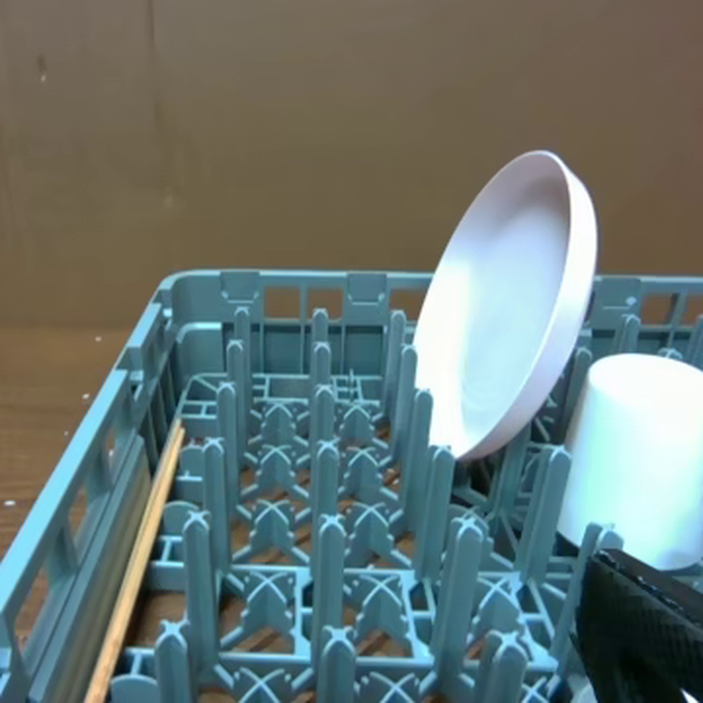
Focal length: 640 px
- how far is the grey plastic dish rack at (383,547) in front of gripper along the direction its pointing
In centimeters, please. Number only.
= 21
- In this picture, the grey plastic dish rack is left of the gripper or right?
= right
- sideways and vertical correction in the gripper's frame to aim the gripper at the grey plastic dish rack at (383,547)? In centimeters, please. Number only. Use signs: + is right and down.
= (6, 18)
